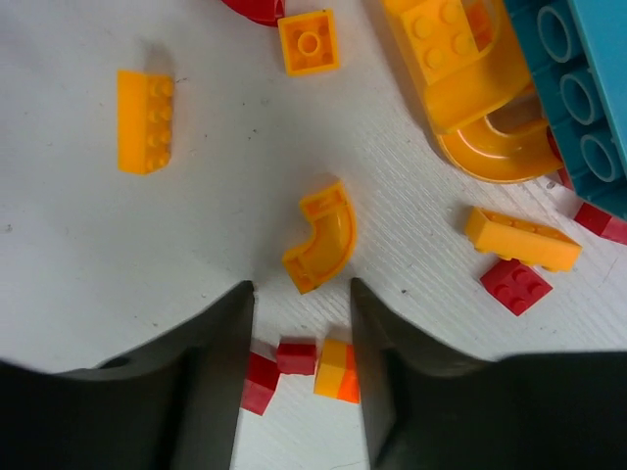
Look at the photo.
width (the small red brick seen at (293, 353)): 15 millimetres
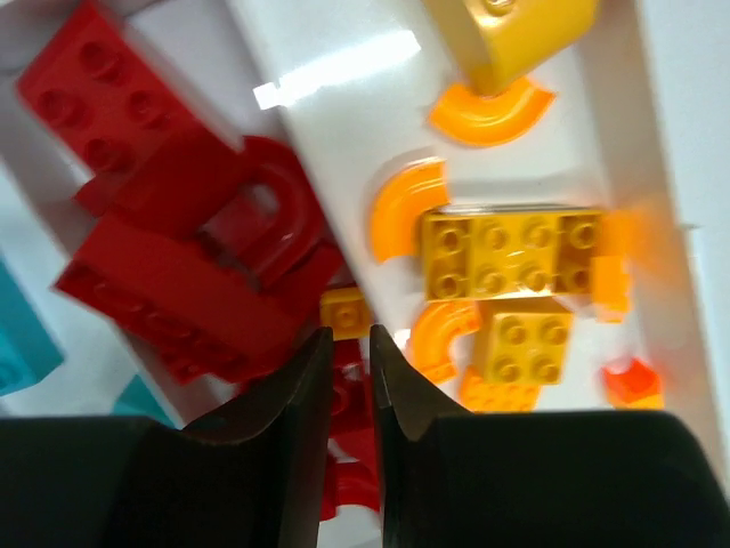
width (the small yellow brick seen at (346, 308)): 18 millimetres
